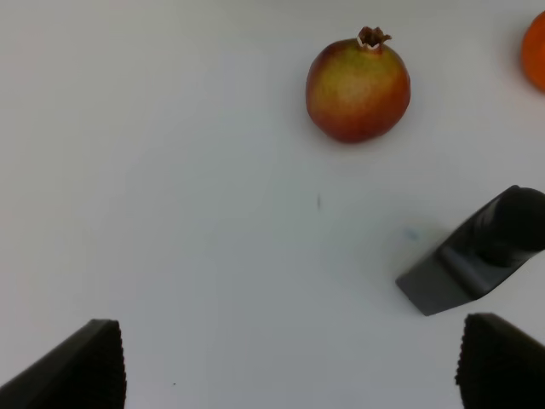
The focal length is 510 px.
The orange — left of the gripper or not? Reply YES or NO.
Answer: NO.
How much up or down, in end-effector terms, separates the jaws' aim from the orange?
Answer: 2.5 cm up.
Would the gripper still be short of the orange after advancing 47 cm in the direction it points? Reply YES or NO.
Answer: NO.
